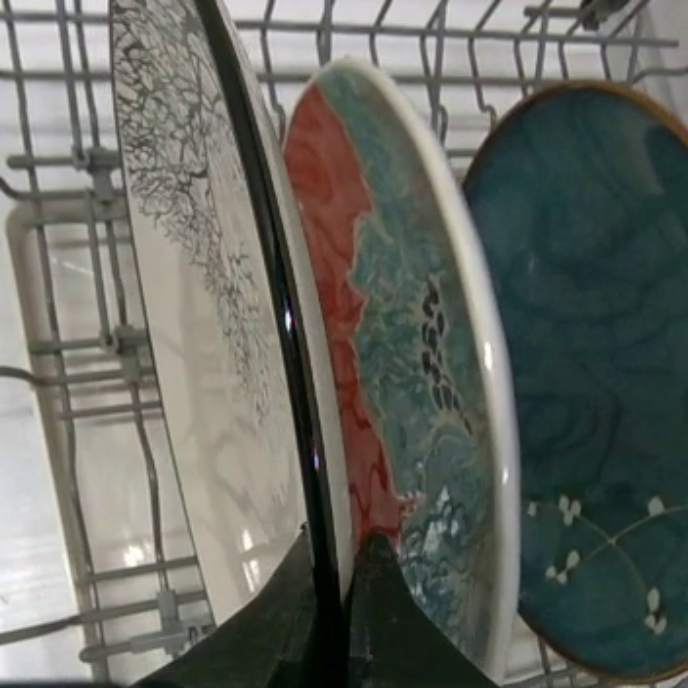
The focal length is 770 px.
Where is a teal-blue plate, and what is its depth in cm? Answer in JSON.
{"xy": [622, 382], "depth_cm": 27.1}
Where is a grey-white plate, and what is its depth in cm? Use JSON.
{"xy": [212, 323], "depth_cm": 21.3}
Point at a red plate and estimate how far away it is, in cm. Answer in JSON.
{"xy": [397, 323], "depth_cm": 23.9}
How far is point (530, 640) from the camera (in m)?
0.388
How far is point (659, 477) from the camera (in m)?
0.264
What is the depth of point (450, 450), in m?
0.204
